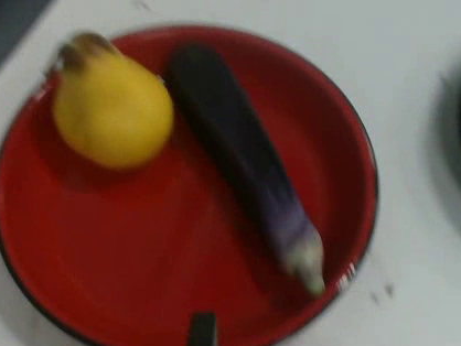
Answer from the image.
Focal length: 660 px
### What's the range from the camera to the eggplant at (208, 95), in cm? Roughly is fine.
45 centimetres

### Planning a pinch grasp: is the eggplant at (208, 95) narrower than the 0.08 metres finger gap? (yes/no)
yes

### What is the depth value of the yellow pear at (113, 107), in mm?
412 millimetres

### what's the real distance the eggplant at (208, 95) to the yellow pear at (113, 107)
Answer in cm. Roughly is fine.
7 centimetres

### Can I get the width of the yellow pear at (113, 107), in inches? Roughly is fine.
3 inches

